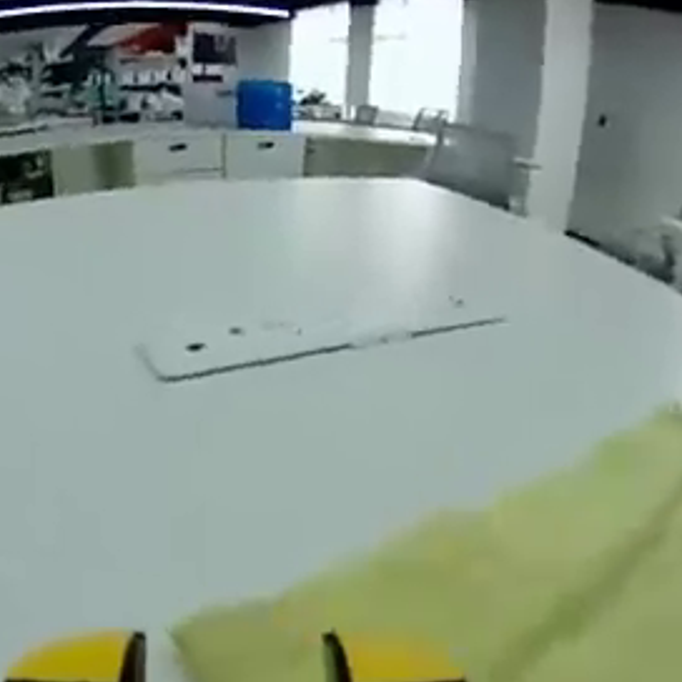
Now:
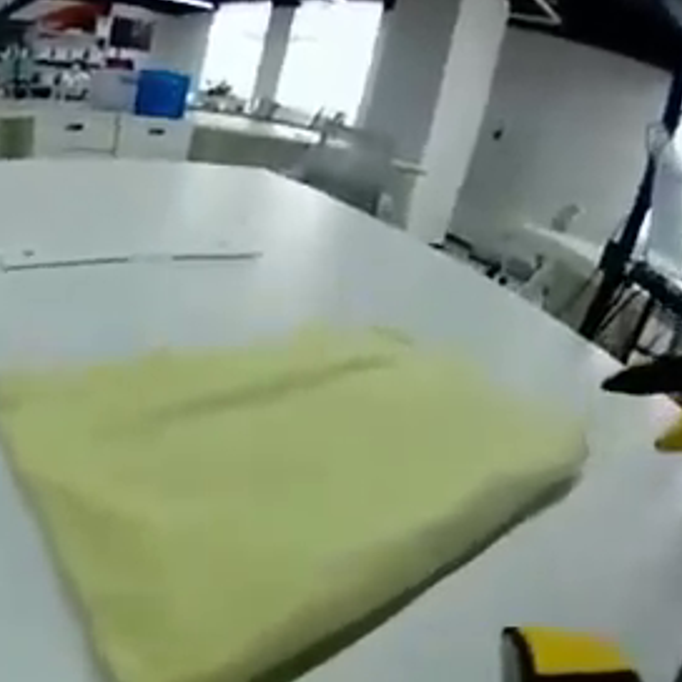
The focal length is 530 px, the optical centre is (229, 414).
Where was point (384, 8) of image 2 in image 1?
out of view
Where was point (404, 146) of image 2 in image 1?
[522, 142]
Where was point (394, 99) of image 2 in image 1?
[495, 92]
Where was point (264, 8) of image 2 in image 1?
[342, 10]
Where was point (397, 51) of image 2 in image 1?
[489, 41]
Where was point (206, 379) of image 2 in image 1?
[602, 628]
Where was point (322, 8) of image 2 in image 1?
[401, 4]
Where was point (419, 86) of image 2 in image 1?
[520, 76]
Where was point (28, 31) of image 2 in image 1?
[108, 56]
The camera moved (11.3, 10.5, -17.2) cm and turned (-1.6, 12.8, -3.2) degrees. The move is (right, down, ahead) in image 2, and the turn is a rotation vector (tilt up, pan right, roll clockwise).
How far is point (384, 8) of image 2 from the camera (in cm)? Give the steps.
Match in image 1: out of view, so can't triangulate
Estimated depth ≈ 388.2 cm
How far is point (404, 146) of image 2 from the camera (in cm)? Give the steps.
Match in image 1: (522, 142)
Lens distortion: too large to triangulate
Estimated depth ≈ 379.6 cm
